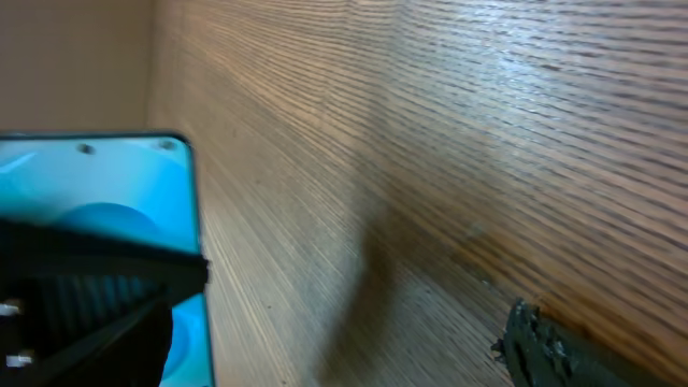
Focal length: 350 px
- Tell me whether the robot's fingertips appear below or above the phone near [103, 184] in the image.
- Below
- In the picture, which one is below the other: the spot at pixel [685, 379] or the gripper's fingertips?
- The spot at pixel [685, 379]
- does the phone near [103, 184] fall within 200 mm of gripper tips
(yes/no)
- Yes
